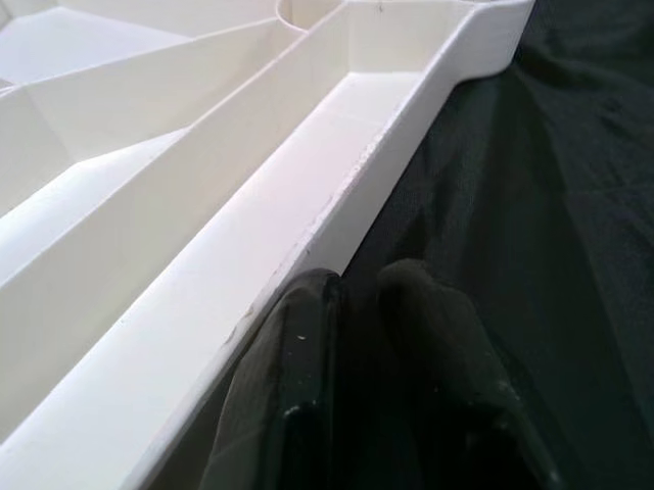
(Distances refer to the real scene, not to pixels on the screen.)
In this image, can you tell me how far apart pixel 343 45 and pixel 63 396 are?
177 millimetres

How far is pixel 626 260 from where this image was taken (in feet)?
0.394

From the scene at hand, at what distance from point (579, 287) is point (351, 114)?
0.383ft

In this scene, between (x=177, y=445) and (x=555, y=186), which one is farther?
(x=555, y=186)

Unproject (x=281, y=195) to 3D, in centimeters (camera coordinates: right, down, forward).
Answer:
(-1.7, -1.7, 15.7)

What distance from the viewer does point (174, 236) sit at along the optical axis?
0.443 feet

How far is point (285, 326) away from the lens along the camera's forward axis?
0.225 feet

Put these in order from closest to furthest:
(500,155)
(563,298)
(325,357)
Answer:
(325,357) < (563,298) < (500,155)

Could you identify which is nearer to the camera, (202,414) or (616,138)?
(202,414)

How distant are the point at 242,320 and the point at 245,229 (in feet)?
0.227

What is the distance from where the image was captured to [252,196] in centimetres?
15.7

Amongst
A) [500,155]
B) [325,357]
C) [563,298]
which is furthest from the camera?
[500,155]

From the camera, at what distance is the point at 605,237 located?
0.414 feet

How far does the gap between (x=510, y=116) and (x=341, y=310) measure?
137 mm

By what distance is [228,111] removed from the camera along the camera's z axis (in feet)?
0.473

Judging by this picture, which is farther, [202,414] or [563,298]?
[563,298]

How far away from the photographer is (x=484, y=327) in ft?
0.225

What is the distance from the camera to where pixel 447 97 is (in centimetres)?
17.8

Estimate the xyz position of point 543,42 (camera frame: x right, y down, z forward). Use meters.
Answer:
(0.107, -0.098, 0.203)

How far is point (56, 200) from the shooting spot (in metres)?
0.163

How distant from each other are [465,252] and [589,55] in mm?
137

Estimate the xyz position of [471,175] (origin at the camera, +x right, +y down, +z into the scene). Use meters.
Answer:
(0.053, -0.024, 0.150)
